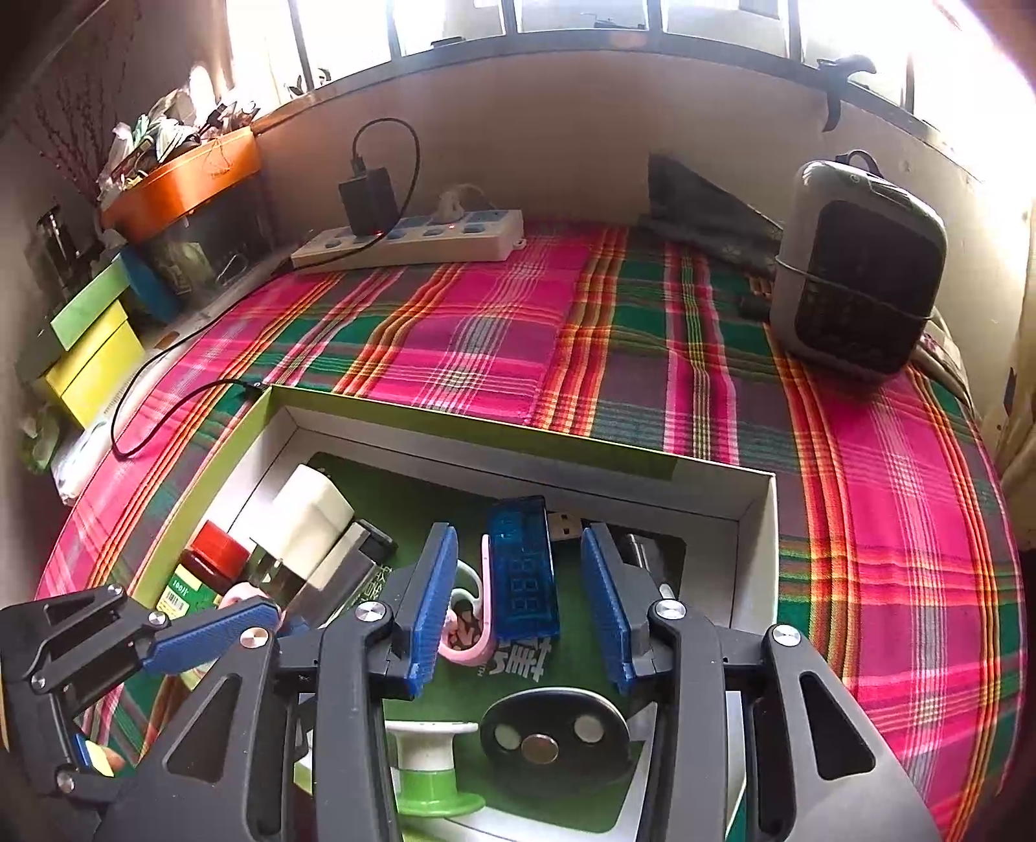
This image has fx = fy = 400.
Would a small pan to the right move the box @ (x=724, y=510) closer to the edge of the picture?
no
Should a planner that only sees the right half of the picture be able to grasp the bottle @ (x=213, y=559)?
no
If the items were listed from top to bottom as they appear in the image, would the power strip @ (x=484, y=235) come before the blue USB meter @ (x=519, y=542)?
yes
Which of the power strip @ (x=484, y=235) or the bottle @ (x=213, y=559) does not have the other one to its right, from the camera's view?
the power strip
